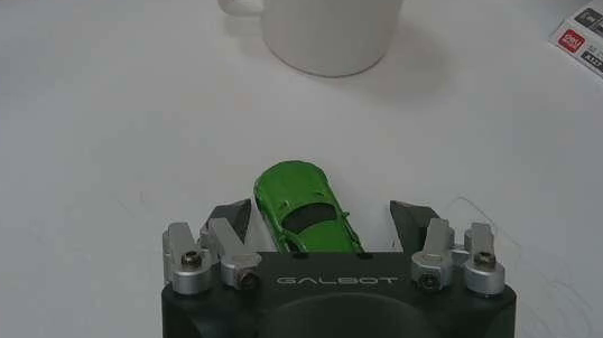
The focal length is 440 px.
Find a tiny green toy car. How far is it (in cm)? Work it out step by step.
Location: (297, 203)
Edge pixels: (271, 230), (335, 200)
Apparent size = √((335 - 271)² + (230 - 200)²) = 71 px
Physical size ≈ 3.4 cm
Distance = focal length · physical size / apparent size = 440 · 3.4 / 71 = 21.1 cm
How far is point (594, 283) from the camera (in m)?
0.228
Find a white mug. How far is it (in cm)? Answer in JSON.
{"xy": [330, 9], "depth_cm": 24.9}
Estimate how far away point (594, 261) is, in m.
0.236
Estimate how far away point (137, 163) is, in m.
0.236
